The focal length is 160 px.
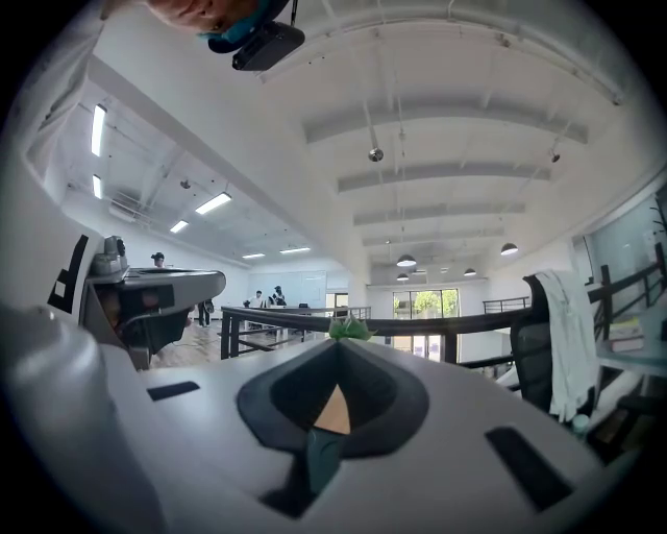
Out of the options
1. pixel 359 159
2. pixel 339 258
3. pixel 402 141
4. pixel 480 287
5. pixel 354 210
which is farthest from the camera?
pixel 480 287

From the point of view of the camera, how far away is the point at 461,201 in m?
3.49

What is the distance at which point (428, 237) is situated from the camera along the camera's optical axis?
5.03 metres

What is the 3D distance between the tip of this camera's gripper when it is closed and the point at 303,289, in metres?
6.13

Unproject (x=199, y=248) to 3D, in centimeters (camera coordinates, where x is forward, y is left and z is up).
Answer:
(489.8, 517.3, 58.1)

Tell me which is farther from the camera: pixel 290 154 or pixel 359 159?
pixel 359 159

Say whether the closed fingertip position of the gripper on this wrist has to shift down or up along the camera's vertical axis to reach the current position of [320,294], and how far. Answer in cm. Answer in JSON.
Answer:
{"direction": "down", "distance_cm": 110.9}

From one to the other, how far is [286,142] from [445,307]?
7470 millimetres

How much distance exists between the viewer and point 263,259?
21.286 feet

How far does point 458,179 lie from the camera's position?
2.77 meters

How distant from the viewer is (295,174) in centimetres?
193.6

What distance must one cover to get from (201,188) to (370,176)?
4.17 metres

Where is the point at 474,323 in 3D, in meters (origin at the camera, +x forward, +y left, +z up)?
(0.562, -0.638, -0.275)

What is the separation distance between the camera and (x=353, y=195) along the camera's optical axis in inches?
145.92

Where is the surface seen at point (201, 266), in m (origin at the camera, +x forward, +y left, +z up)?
(5.154, 5.308, -0.097)

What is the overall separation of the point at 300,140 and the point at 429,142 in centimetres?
218.8

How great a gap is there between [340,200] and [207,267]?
227.12 inches

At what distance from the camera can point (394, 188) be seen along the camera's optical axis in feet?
11.03

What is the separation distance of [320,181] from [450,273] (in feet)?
20.39

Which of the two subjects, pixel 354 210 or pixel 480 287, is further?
pixel 480 287

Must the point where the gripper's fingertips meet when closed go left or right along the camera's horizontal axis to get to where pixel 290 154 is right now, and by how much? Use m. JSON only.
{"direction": "left", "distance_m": 0.601}

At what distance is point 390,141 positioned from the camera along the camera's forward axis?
7.226ft

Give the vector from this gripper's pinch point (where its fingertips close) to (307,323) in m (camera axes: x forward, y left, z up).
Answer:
(0.777, 0.156, -0.297)

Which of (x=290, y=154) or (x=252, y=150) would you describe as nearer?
(x=252, y=150)

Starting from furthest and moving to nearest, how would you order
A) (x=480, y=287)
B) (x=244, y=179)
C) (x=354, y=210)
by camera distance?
(x=480, y=287)
(x=354, y=210)
(x=244, y=179)

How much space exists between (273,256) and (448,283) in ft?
24.43

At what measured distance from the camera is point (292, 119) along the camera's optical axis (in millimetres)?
1761
